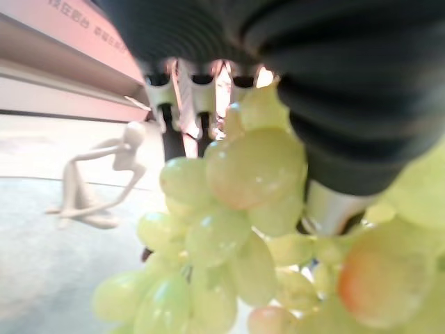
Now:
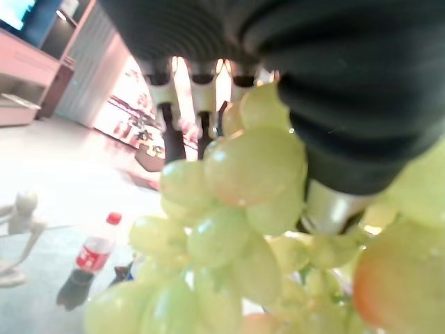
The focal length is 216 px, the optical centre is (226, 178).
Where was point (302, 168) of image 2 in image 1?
moved
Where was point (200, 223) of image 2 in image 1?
moved
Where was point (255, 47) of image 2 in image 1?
on the gripper
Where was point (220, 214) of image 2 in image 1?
moved
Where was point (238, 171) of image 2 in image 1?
moved
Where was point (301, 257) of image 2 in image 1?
moved
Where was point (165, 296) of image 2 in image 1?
moved
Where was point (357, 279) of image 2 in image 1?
moved
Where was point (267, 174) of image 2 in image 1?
moved
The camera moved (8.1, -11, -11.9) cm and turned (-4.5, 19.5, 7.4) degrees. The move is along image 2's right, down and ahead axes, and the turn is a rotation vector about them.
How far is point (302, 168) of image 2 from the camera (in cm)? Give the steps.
Same point in image 1: it moved, so can't triangulate
Depth by eye ≈ 6.6 cm
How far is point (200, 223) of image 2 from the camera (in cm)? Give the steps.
Same point in image 1: it moved, so can't triangulate
Depth by eye ≈ 7.8 cm
